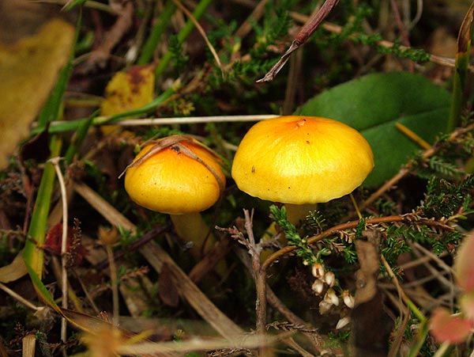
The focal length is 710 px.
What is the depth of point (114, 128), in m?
0.181
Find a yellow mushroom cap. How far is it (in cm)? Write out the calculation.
Pixel: (302, 160)
Opposite edges: (232, 165), (373, 157)
Apparent size = √((373 − 232)² + (165 − 157)²) = 141 px
Actual size ≈ 2.8 cm
Depth = focal length × actual size ÷ apparent size = 710 × 2.8 ÷ 141 = 14.1 cm
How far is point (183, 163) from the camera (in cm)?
14.6
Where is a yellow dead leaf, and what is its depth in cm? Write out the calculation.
Pixel: (129, 90)
Opposite edges: (101, 112), (153, 67)
Apparent size = √((153 − 101)² + (112 − 67)²) = 69 px
Actual size ≈ 1.8 cm
Depth = focal length × actual size ÷ apparent size = 710 × 1.8 ÷ 69 = 18.5 cm
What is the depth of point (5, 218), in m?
0.167
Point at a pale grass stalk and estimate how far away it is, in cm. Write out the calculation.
Pixel: (182, 120)
Opposite edges: (50, 123), (278, 115)
Apparent size = √((278 − 50)² + (123 − 115)²) = 228 px
Actual size ≈ 5.4 cm
Depth = focal length × actual size ÷ apparent size = 710 × 5.4 ÷ 228 = 16.8 cm
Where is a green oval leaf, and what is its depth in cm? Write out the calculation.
Pixel: (384, 113)
Opposite edges: (300, 107), (445, 121)
Apparent size = √((445 − 300)² + (121 − 107)²) = 146 px
Actual size ≈ 3.5 cm
Depth = focal length × actual size ÷ apparent size = 710 × 3.5 ÷ 146 = 17.0 cm
